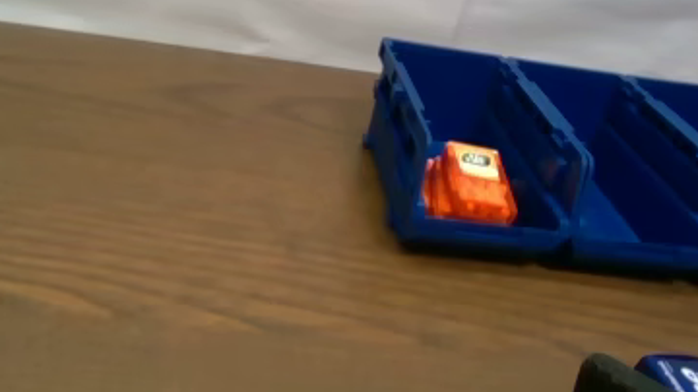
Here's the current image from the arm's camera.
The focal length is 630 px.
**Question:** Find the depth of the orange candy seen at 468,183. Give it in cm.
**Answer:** 40.5 cm

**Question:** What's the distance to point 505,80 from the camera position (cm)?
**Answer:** 47.9 cm

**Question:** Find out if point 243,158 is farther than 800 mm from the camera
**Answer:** No

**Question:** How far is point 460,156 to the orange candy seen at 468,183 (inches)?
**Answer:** 0.9 in

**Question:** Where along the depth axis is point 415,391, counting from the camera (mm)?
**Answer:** 319 mm

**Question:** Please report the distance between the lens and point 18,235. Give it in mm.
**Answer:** 333 mm

